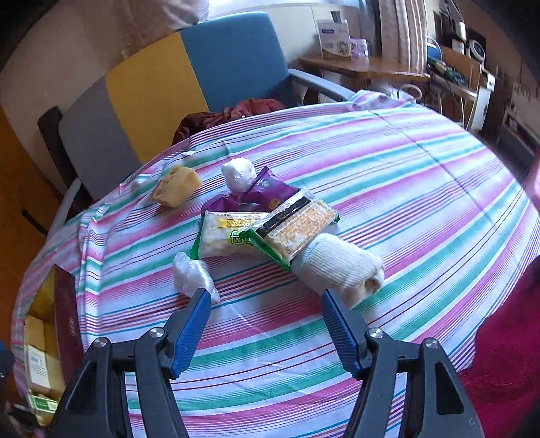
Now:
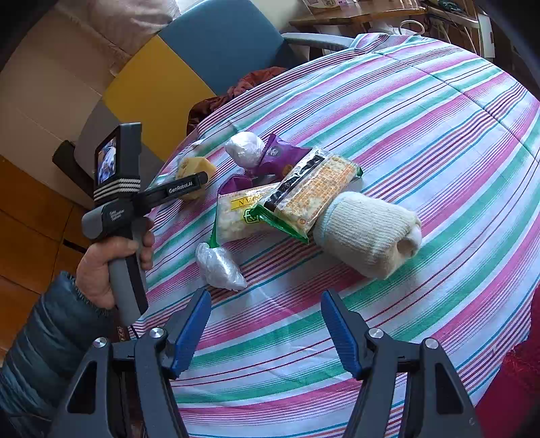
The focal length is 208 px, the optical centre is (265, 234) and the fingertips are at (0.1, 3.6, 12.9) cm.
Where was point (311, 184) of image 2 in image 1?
[298, 221]
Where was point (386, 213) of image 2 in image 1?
[359, 256]
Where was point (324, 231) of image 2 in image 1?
[304, 263]
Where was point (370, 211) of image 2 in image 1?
[346, 252]
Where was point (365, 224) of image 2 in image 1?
[341, 262]
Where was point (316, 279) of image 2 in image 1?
[286, 303]
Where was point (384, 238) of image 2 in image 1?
[356, 275]
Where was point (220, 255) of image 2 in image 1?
[202, 267]
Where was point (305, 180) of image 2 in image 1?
[294, 217]
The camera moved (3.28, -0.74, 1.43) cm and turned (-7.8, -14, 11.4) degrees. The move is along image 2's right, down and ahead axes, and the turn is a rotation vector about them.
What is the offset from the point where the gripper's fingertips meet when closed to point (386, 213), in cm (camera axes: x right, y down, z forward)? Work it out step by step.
Match in image 1: (359, 256)
Lens distortion: too large to triangulate
Depth ≈ 12.2 cm
Right of the camera ≈ 8.1 cm
Down from the camera ≈ -1.4 cm
Offset = (right, down, depth) - fingertips = (8.1, -1.4, 12.2) - (0.1, 3.6, 12.9) = (8.0, -5.0, -0.7) cm
Between the fingers? no
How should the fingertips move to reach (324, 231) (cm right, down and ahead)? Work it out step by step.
Match in image 1: (304, 263)
Lens distortion: small
Without the rotation = (304, 263) rotated by (7.8, 14, -11.4) degrees = (362, 222)
Shift in x = 362 - 324 = 38 px
Pixels from centre = 362 - 265 = 97 px
Depth = (focal length · move right - pixels from centre · move ahead) / shift = (208 · 3.28 - 97 · 1.43) / 38 = (682.24 - 138.71) / 38 = 543.53 / 38 = 14.3 cm
Right of the camera ≈ 4.2 cm
Down from the camera ≈ -0.3 cm
Offset = (right, down, depth) - fingertips = (4.2, -0.3, 14.3) - (0.1, 3.6, 12.9) = (4.1, -3.9, 1.4) cm
Between the fingers? no
